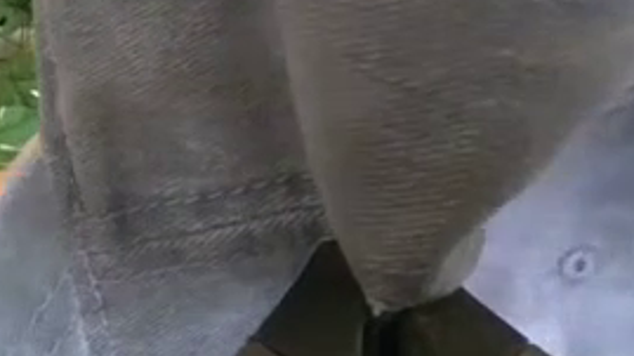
- Next, the distance between pixel [173, 180] and the grey hat seen at [368, 20].
- 3.7 centimetres
- From this vantage point, how far off is the grey hat seen at [368, 20]?
- 9.2 centimetres
- Tell me the distance between pixel [281, 347] and pixel [255, 185].
- 3.9 centimetres
- Tell me the distance from the viewpoint to pixel [281, 347].
- 7.4 centimetres
